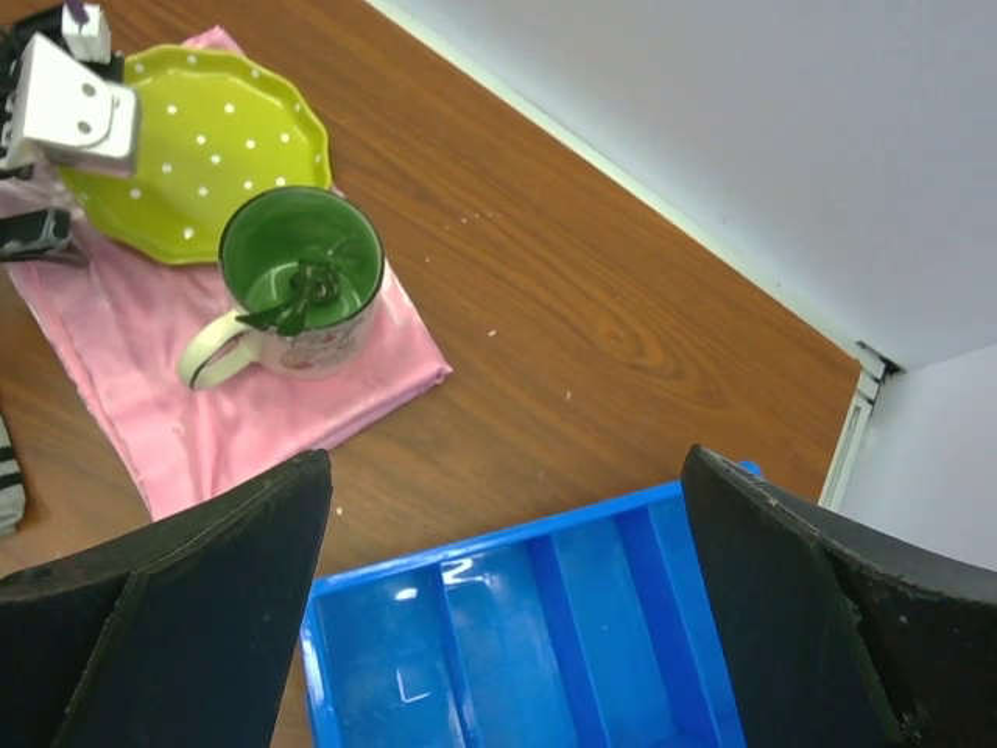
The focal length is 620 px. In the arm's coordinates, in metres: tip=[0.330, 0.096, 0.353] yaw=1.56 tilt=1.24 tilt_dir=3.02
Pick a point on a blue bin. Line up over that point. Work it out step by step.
Blue bin: pixel (558, 630)
Going straight down, the gripper lands at: (375, 554)
Offset right in the image ≈ 0.136 m
Offset up in the image ≈ -0.054 m
Image right, in the arm's axes = (cos(yaw), sin(yaw)) = (cos(1.56), sin(1.56)) = (0.011, 1.000)
Image up, in the arm's axes = (-sin(yaw), cos(yaw)) = (-1.000, 0.011)
Move = offset right × image right + offset up × image up = 0.136 × (0.011, 1.000) + (-0.054) × (-1.000, 0.011) = (0.055, 0.135) m
New position = tip + move = (0.330, 0.096) + (0.055, 0.135) = (0.385, 0.231) m
Distance to move = √(0.055² + 0.135²) = 0.146 m
Lined up before the move (within 0.02 m)? 0.146 ≥ 0.02, so no
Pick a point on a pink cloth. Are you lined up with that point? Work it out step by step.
Pink cloth: pixel (119, 318)
Going straight down, the gripper lands at: (375, 554)
Offset right in the image ≈ -0.197 m
Offset up in the image ≈ 0.159 m
Image right, in the arm's axes = (cos(yaw), sin(yaw)) = (cos(1.56), sin(1.56)) = (0.011, 1.000)
Image up, in the arm's axes = (-sin(yaw), cos(yaw)) = (-1.000, 0.011)
Move = offset right × image right + offset up × image up = -0.197 × (0.011, 1.000) + 0.159 × (-1.000, 0.011) = (-0.161, -0.195) m
New position = tip + move = (0.330, 0.096) + (-0.161, -0.195) = (0.169, -0.099) m
Distance to move = √((-0.161)² + (-0.195)²) = 0.253 m
Lined up (within 0.02 m)? 0.253 ≥ 0.02, so no
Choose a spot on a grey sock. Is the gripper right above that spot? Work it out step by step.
Grey sock: pixel (11, 483)
Going straight down, the gripper lands at: (375, 554)
Offset right in the image ≈ -0.237 m
Offset up in the image ≈ 0.037 m
Image right, in the arm's axes = (cos(yaw), sin(yaw)) = (cos(1.56), sin(1.56)) = (0.011, 1.000)
Image up, in the arm's axes = (-sin(yaw), cos(yaw)) = (-1.000, 0.011)
Move = offset right × image right + offset up × image up = -0.237 × (0.011, 1.000) + 0.037 × (-1.000, 0.011) = (-0.040, -0.237) m
New position = tip + move = (0.330, 0.096) + (-0.040, -0.237) = (0.290, -0.141) m
Distance to move = √((-0.040)² + (-0.237)²) = 0.240 m
Lined up (within 0.02 m)? 0.240 ≥ 0.02, so no
